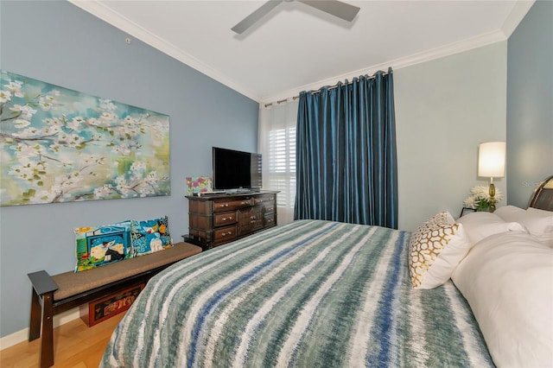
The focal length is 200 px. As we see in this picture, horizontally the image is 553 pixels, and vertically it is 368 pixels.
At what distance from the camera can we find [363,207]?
2945 mm

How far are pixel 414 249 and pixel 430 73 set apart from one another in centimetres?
265

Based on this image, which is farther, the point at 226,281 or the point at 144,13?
the point at 144,13

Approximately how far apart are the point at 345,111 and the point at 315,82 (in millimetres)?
743

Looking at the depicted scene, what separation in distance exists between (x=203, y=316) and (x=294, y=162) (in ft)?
10.2

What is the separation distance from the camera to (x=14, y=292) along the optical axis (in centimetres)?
154

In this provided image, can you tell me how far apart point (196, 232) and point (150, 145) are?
1.17m

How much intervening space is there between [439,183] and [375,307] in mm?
2517

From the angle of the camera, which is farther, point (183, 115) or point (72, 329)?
point (183, 115)

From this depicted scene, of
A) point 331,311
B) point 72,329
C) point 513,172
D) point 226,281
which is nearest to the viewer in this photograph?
point 331,311

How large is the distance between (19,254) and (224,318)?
1.93 metres

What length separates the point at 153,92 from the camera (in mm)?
2344

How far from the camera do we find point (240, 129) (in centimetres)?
358

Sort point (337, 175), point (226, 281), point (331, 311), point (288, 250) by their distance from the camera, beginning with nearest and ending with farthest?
point (331, 311), point (226, 281), point (288, 250), point (337, 175)

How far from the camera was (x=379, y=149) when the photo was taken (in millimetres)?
2861

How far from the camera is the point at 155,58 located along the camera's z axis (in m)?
2.36

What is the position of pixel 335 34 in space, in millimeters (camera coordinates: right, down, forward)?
(651, -1649, 2250)

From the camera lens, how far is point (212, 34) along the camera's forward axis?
7.48ft

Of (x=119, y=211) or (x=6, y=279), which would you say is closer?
(x=6, y=279)

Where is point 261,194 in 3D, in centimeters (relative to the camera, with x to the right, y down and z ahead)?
(-23, 17, 315)

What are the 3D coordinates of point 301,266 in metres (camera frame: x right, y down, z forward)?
(0.14, 0.45, 1.13)

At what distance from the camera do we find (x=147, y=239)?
214cm

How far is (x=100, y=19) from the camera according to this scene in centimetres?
193
